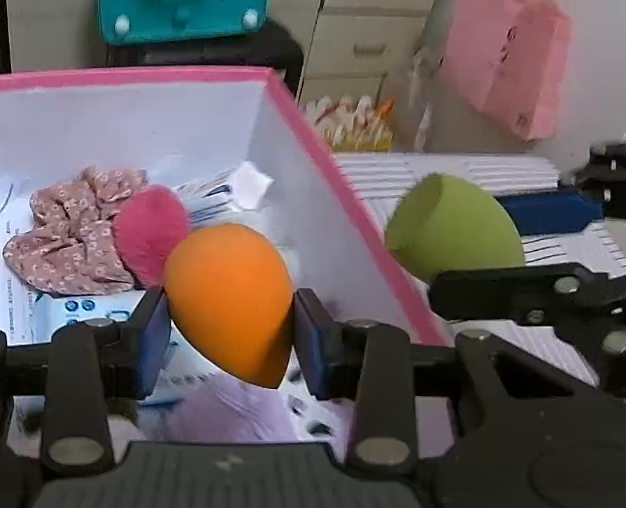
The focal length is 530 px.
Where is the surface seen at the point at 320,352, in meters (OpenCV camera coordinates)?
(0.002, 0.021, 0.113)

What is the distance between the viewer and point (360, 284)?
269 mm

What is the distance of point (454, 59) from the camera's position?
1.09 meters

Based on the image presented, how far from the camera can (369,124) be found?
1275 mm

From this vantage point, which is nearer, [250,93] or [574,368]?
[250,93]

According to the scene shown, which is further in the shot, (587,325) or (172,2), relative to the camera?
(172,2)

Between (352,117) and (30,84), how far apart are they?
1115 millimetres

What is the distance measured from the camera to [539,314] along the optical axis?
0.14m

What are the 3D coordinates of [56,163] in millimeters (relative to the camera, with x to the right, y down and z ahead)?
(-169, -58, 313)

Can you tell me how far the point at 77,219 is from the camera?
29.9 cm

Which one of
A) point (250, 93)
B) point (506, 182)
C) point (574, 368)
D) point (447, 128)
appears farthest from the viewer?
point (447, 128)

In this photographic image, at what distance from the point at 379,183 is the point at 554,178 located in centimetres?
24.3

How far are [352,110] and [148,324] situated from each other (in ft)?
4.20

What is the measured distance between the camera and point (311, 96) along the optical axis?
127.4 cm

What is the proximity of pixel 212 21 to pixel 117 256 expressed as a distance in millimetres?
647

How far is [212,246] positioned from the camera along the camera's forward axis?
0.475 feet

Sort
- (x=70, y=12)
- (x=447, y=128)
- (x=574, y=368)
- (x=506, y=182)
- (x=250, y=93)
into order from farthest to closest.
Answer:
(x=447, y=128), (x=70, y=12), (x=506, y=182), (x=574, y=368), (x=250, y=93)

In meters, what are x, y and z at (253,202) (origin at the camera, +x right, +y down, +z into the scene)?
(-0.036, -0.031, 0.314)

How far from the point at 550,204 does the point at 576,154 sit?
34.89 inches

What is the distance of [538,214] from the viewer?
0.18m

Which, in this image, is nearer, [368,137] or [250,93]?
[250,93]

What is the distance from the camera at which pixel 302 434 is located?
25.0 centimetres

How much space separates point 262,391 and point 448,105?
111.7 centimetres
